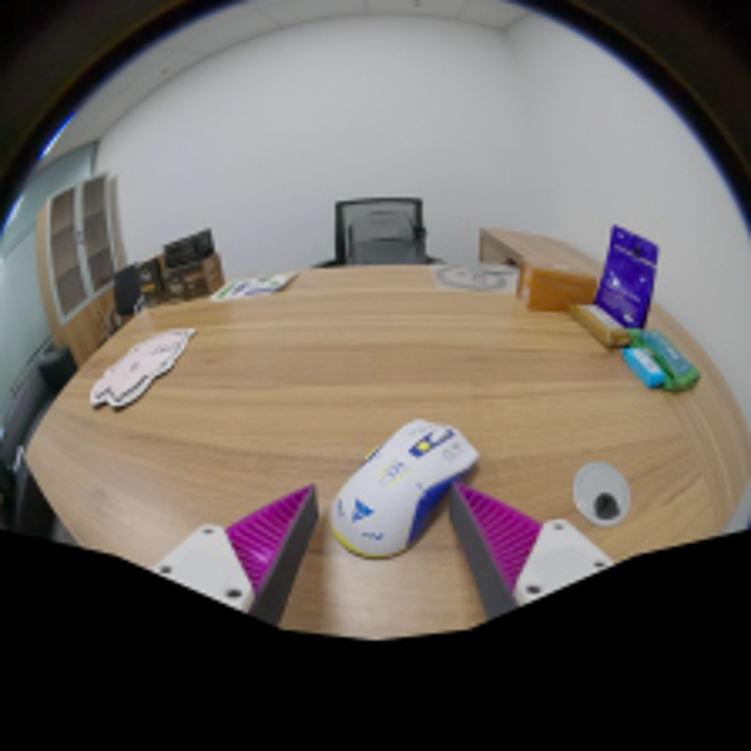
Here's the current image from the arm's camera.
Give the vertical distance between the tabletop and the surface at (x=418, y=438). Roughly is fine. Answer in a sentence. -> Its height is 4cm.
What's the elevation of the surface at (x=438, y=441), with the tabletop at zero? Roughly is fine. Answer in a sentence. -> Its height is 4cm.
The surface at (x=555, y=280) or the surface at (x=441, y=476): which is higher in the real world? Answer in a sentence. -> It's the surface at (x=555, y=280).
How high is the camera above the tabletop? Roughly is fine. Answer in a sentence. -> The camera is at 19cm.
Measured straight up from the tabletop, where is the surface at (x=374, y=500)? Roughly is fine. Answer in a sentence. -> It's 4cm up.
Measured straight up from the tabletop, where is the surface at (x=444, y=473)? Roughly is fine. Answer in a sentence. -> Its height is 3cm.
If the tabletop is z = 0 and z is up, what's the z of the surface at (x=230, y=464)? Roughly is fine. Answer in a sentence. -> Its height is 0cm.
